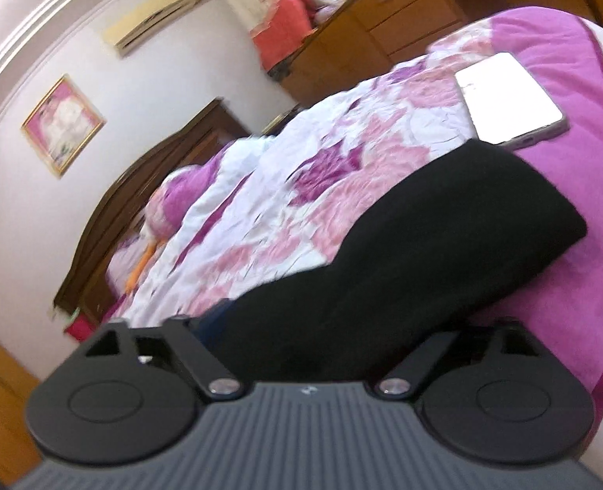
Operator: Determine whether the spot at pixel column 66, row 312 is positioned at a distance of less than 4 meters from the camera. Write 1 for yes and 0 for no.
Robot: 1
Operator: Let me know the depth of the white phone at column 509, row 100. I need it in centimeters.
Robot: about 15.7 centimeters
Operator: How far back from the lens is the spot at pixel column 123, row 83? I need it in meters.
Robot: about 1.709 meters
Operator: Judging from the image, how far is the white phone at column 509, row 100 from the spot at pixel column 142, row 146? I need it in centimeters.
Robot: about 228.0 centimeters
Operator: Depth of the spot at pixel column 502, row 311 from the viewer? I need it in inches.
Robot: about 3.4 inches
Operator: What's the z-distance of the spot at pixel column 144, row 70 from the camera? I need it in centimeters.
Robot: about 175.4 centimeters
